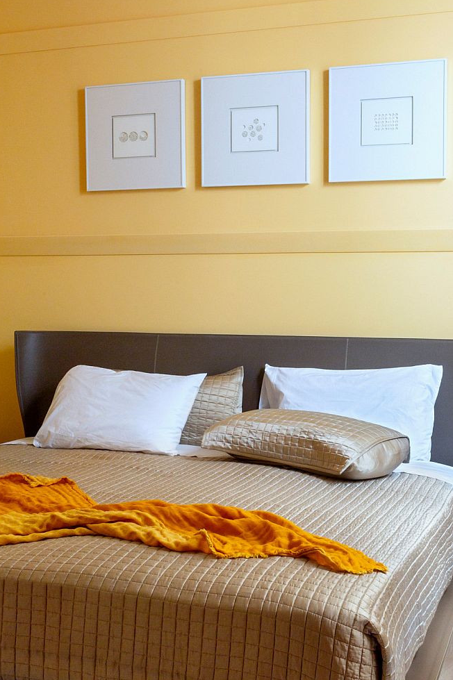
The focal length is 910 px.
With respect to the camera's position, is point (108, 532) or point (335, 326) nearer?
point (108, 532)

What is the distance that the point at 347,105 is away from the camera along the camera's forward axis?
4.10 m

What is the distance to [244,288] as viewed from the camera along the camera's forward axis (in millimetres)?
4349

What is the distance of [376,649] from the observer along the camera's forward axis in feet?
6.67

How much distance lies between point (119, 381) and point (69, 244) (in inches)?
36.3

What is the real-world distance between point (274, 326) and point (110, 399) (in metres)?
0.86

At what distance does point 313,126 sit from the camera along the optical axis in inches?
165

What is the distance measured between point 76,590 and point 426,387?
6.47ft

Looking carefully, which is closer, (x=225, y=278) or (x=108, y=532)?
(x=108, y=532)

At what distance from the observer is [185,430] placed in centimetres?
401

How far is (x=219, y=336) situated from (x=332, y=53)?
1.40 metres

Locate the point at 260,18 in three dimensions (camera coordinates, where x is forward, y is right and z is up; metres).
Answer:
(4.24, 0.16, 1.52)

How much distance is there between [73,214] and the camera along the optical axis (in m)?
4.64

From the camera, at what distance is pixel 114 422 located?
3.90 metres

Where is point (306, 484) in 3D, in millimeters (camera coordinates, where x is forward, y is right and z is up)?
(3149, 271, -491)

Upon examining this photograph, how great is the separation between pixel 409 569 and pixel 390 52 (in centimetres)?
249

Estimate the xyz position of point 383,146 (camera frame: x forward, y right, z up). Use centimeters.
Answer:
(406, 70, 87)

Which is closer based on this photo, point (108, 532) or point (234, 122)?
point (108, 532)

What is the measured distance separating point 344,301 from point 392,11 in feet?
4.33

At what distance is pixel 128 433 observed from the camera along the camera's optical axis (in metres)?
3.85

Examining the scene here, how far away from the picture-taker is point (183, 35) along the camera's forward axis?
4.37 m
